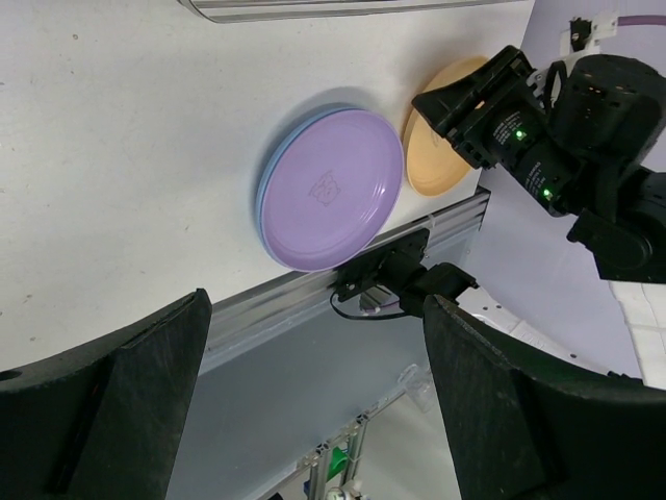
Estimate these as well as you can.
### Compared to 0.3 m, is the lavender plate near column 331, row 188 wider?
no

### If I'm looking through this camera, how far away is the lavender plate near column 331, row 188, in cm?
48.9 cm

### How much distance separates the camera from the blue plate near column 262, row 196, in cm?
41.1 cm

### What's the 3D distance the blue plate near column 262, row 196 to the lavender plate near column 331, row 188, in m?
0.106 m

